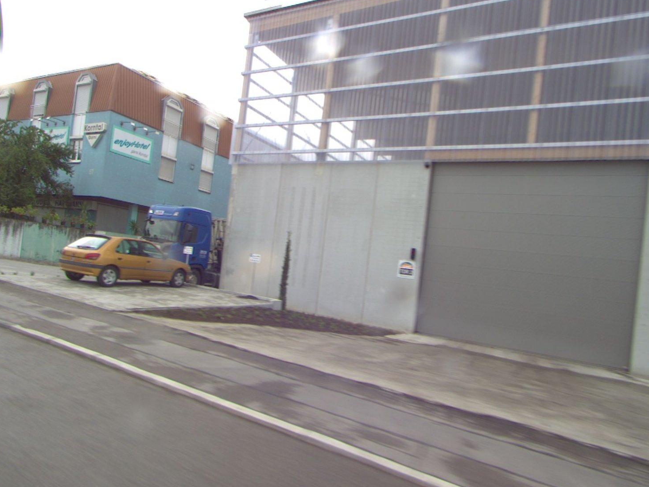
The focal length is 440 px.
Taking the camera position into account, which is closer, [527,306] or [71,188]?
[527,306]

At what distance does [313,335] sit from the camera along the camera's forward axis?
1129 centimetres

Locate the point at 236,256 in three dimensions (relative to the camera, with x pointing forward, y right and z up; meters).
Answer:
(19.55, -3.98, -0.59)

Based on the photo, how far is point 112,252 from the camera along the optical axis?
38.2ft

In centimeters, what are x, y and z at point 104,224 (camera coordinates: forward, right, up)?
(2823, -1455, 124)

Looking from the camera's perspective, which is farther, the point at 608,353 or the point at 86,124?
the point at 86,124

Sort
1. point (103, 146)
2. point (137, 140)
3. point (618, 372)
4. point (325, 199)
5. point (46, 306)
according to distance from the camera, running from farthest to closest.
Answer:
point (137, 140), point (103, 146), point (325, 199), point (618, 372), point (46, 306)

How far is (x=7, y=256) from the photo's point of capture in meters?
20.5

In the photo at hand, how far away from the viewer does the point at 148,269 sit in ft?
41.6

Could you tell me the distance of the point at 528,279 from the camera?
47.4 feet

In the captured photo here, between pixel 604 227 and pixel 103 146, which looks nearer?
pixel 604 227

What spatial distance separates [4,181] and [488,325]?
74.4ft

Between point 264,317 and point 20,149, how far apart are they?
1857 cm

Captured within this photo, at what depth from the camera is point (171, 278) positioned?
13.5m

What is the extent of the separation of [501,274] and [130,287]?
38.8ft

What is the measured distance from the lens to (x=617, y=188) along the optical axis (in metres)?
13.6

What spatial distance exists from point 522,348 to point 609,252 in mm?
3736

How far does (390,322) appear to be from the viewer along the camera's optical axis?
16065mm

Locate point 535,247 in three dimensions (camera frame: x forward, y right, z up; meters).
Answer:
(14.48, 6.78, -0.14)

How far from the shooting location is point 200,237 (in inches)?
757

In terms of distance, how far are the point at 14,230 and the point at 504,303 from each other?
22.1m

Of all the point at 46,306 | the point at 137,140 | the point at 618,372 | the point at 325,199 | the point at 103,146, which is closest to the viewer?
the point at 46,306

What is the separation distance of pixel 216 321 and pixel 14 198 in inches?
675
